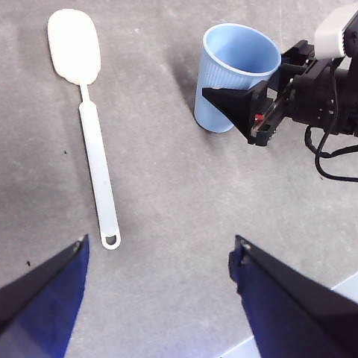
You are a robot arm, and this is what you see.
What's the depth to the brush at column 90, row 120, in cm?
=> 37.8 cm.
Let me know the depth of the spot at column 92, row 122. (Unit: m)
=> 0.378 m.
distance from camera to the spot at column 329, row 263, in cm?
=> 43.2 cm.
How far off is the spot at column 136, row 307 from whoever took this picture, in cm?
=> 32.7 cm.
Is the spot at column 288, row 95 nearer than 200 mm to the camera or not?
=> No.
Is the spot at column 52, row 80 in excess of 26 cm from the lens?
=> Yes.
